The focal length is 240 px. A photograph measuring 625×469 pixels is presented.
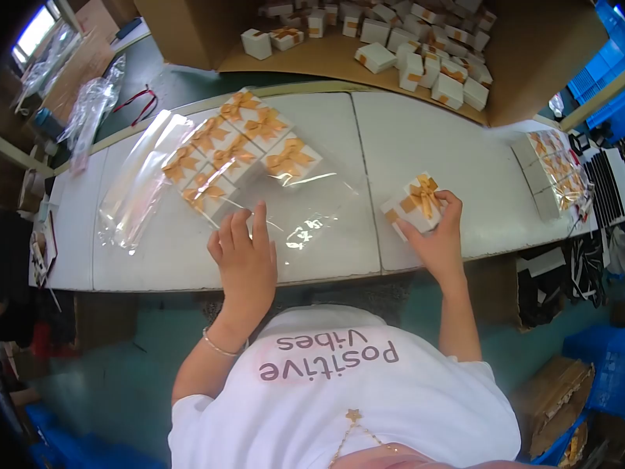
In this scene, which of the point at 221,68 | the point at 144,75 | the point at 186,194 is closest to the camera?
the point at 186,194

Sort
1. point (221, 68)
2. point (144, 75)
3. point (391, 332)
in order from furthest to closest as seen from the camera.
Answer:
point (144, 75), point (221, 68), point (391, 332)

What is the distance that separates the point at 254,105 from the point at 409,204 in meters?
0.31

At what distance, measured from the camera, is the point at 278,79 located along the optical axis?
476 mm

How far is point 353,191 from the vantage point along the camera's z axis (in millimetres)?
422

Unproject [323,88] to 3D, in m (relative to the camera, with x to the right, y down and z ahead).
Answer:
(0.019, -0.327, 0.466)

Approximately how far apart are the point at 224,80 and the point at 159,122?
0.642 ft

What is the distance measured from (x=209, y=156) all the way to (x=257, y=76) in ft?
0.93

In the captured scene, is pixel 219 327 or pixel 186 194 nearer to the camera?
pixel 219 327

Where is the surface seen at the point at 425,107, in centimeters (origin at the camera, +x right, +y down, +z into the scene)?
(26.1, -30.1, 46.2)

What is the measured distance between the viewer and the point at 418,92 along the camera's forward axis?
452mm

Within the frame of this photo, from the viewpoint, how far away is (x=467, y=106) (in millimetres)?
435

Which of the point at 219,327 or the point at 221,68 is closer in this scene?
the point at 219,327

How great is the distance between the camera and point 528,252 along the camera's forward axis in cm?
64.3

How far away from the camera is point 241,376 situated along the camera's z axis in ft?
0.75

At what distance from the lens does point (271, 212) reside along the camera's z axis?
41.5cm

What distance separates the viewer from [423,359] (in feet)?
0.78

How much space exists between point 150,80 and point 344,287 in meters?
0.89

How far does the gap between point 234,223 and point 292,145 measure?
0.529 feet

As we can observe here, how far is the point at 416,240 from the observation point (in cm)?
32.5

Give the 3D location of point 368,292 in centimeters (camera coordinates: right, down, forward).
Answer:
(14.0, 14.6, 58.3)

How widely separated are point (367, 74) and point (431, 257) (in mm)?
436
